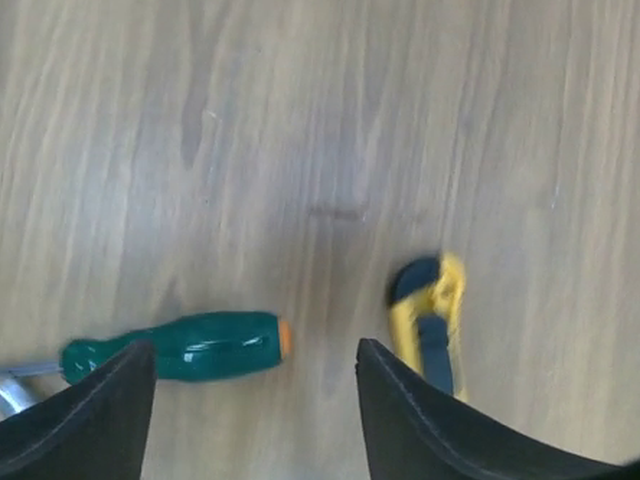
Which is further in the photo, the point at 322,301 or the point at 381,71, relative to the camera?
the point at 381,71

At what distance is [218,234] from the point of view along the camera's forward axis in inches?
9.46

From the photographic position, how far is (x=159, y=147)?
24.3 cm

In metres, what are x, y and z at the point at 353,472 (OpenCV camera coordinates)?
(0.014, 0.097, 0.232)

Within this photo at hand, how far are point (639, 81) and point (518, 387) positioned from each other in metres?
0.154

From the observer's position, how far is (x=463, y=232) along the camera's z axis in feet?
0.836

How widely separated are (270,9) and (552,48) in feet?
0.432

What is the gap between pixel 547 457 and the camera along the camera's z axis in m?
0.073

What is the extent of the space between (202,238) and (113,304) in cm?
4.7

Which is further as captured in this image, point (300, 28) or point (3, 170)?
point (300, 28)

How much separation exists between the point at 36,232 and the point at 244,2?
0.137m

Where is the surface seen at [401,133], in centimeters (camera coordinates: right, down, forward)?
(3.6, -4.7, 25.8)

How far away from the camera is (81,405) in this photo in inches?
3.72

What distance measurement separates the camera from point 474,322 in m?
0.249

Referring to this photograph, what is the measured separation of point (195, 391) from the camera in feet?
0.749

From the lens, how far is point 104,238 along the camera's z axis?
0.233 meters

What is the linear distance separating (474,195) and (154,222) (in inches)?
5.54

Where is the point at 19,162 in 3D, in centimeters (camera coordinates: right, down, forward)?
(-12.8, -3.3, 23.4)

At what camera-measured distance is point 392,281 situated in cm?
24.6

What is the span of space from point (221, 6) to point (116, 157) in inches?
3.28
